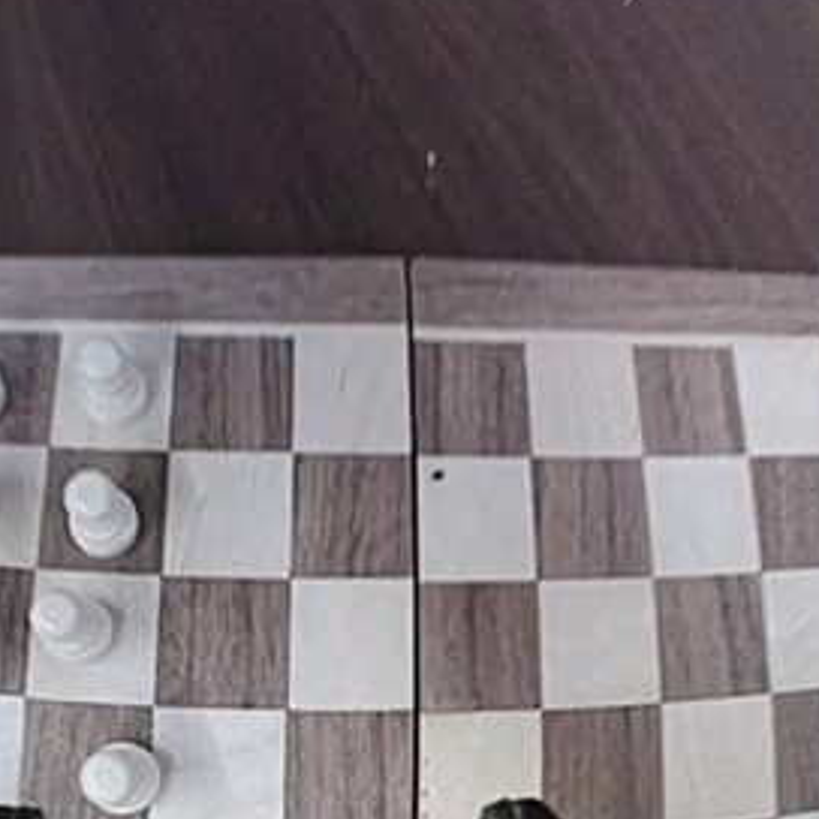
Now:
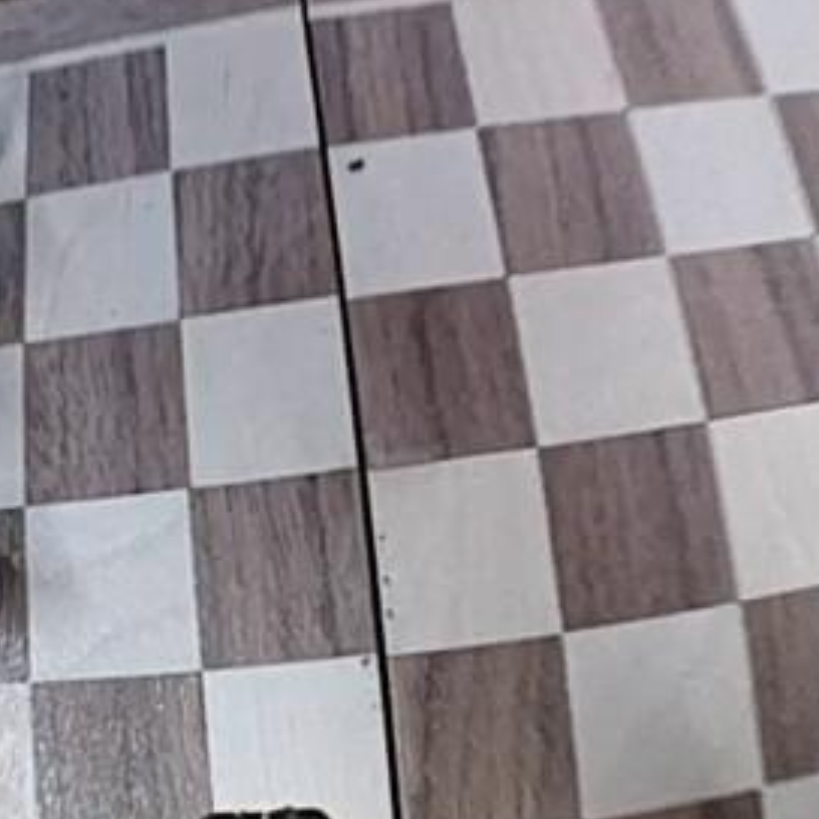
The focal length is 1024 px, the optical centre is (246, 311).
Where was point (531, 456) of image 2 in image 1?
[536, 715]
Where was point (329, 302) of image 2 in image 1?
[406, 583]
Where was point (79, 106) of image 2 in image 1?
[219, 378]
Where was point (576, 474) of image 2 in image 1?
[566, 731]
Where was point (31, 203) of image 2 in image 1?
[173, 456]
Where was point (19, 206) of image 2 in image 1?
[163, 456]
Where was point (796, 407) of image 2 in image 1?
[725, 699]
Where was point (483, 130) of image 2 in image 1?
[535, 460]
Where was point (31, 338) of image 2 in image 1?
[168, 572]
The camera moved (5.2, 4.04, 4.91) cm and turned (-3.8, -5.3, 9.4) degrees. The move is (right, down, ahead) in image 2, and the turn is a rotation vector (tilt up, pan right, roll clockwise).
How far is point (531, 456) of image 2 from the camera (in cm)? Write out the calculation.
In image 1: (536, 715)
Lens distortion: too large to triangulate
Depth ≈ 16.2 cm
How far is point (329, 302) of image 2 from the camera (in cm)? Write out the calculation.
In image 1: (406, 583)
Lens distortion: too large to triangulate
Depth ≈ 17.8 cm
